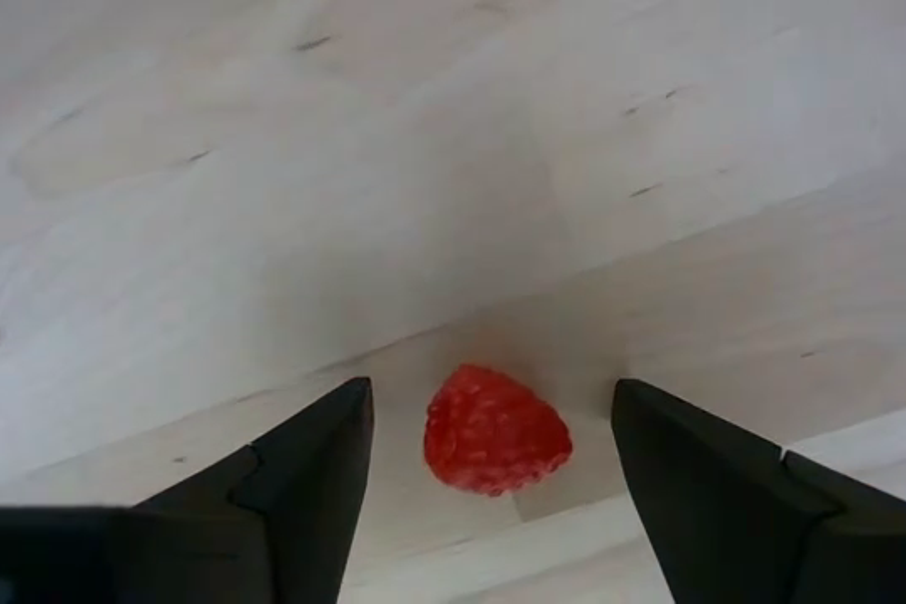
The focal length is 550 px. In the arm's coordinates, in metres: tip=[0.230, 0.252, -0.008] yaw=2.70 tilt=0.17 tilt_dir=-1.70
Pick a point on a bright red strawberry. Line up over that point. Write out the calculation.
Bright red strawberry: at (495, 430)
Where the gripper would land: (479, 402)
Error right in the image ~ 0.003 m
Error up in the image ~ -0.002 m
Image right, in the arm's axes = (cos(yaw), sin(yaw)) = (cos(2.70), sin(2.70)) = (-0.904, 0.427)
Image up, in the arm's axes = (-sin(yaw), cos(yaw)) = (-0.427, -0.904)
Move = error right * image right + error up * image up = 0.003 * (-0.904, 0.427) + (-0.002) * (-0.427, -0.904) = (-0.002, 0.003) m
New position = tip + move = (0.230, 0.252) + (-0.002, 0.003) = (0.228, 0.255) m
Distance to move = sqrt((-0.002)**2 + 0.003**2) = 0.004 m
Lined up already (within 0.02 m)? 0.004 < 0.02, so yes
